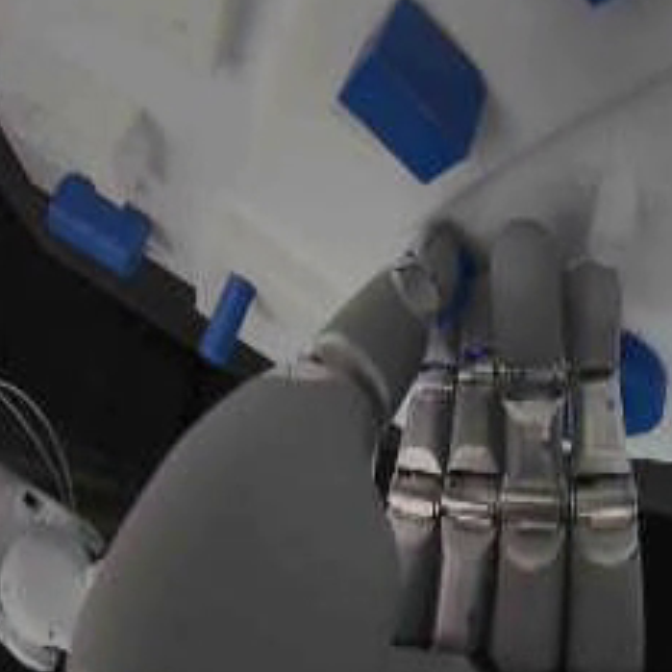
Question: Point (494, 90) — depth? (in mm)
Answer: 69mm.

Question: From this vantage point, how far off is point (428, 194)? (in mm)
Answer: 107mm.

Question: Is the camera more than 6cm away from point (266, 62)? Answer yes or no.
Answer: Yes.

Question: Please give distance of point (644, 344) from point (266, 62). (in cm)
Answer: 13.2cm.

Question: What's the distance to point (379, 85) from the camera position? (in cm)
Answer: 6.0cm.

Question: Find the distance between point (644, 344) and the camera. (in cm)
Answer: 10.2cm.

